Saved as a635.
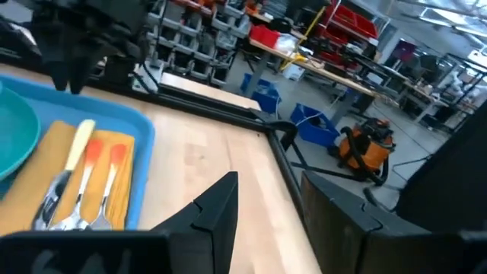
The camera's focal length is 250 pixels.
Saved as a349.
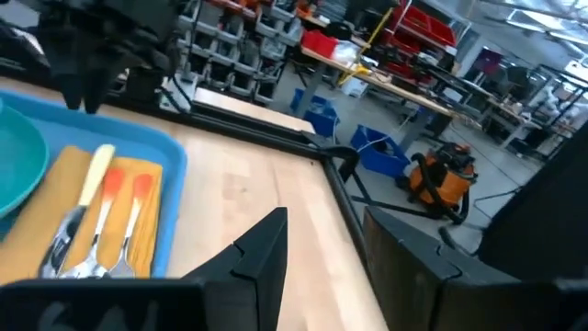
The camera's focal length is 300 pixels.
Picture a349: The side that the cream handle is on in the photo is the left.
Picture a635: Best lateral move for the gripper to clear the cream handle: right.
